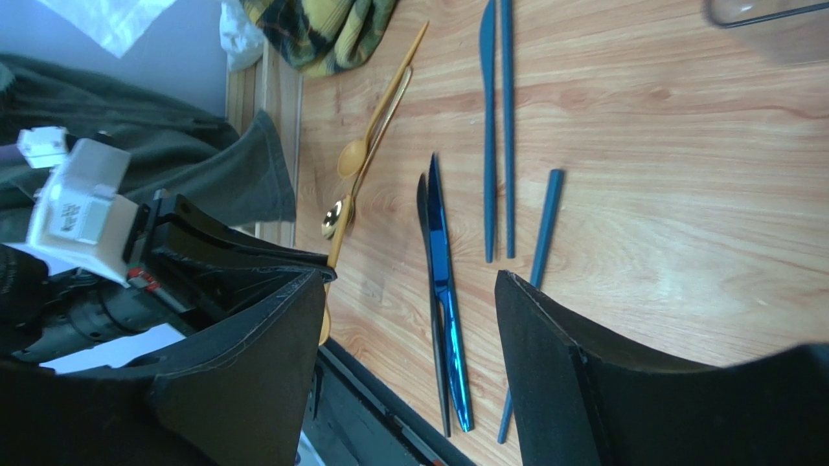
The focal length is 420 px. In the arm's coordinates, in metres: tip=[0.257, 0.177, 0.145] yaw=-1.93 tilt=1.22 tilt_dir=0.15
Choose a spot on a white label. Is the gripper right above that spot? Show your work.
White label: pixel (70, 208)
Where the gripper would land: (606, 272)
Offset right in the picture ≈ -0.141 m
Offset up in the picture ≈ 0.034 m
Picture right, in the arm's axes = (cos(yaw), sin(yaw)) = (cos(-1.93), sin(-1.93)) = (-0.352, -0.936)
Picture up, in the arm's axes = (-sin(yaw), cos(yaw)) = (0.936, -0.352)
Move = offset right × picture right + offset up × picture up = -0.141 × (-0.352, -0.936) + 0.034 × (0.936, -0.352) = (0.081, 0.120) m
New position = tip + move = (0.257, 0.177) + (0.081, 0.120) = (0.338, 0.297) m
Length of the move = √(0.081² + 0.120²) = 0.145 m
Lined up (within 0.02 m)? 0.145 ≥ 0.02, so no
